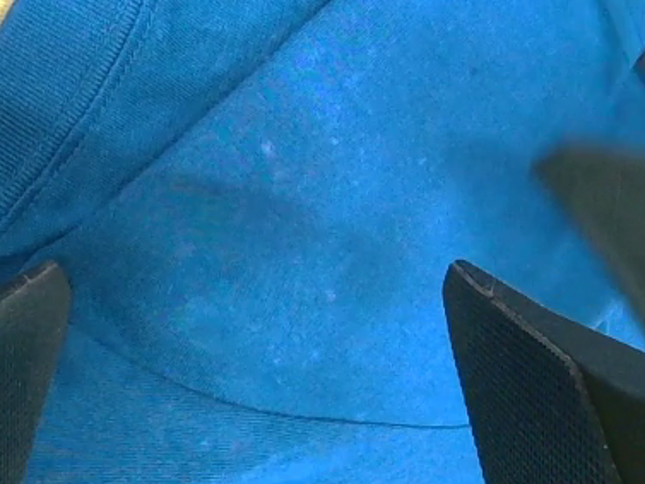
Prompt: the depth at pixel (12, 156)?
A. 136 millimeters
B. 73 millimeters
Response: A

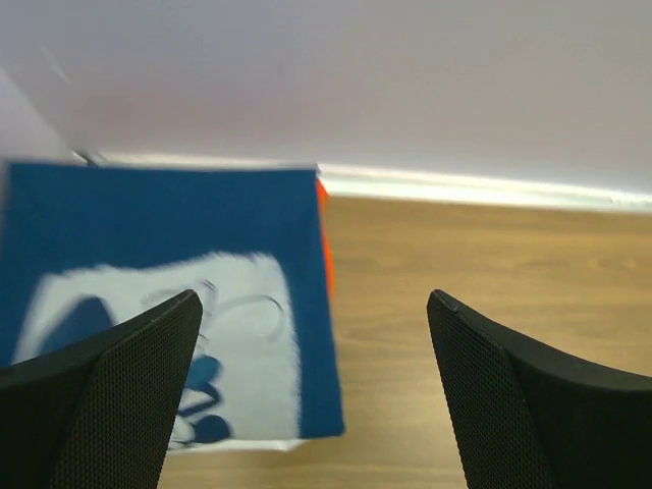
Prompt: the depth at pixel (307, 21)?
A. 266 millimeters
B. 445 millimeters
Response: A

